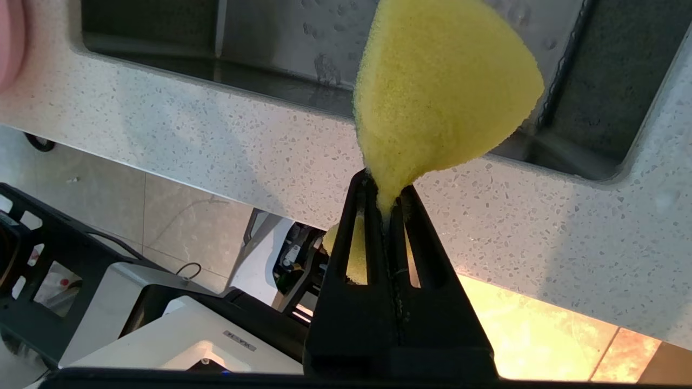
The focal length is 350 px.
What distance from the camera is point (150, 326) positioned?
1.133ft

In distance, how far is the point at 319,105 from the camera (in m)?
0.33

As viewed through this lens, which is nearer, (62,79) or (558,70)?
(62,79)

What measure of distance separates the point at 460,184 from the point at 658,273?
0.520 feet

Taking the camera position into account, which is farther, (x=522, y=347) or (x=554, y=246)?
(x=522, y=347)

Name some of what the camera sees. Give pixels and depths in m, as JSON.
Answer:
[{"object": "yellow sponge", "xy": [440, 92], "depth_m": 0.110}]

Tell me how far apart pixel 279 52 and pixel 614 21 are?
40.6cm

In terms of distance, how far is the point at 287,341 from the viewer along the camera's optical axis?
0.45 meters

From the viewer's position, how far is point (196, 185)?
35.2 cm

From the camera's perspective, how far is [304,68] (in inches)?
20.11

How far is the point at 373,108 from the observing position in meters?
0.11

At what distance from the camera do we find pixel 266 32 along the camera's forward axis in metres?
0.52

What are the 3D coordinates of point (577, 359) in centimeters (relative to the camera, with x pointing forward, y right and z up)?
(115.3, 78.1, -55.5)

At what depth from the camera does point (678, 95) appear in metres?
0.23

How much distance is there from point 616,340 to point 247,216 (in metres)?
1.34

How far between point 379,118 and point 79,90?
39.0cm

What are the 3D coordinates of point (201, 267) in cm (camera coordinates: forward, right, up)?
(144.7, -60.1, -30.4)

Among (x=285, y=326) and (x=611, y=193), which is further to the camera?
(x=285, y=326)
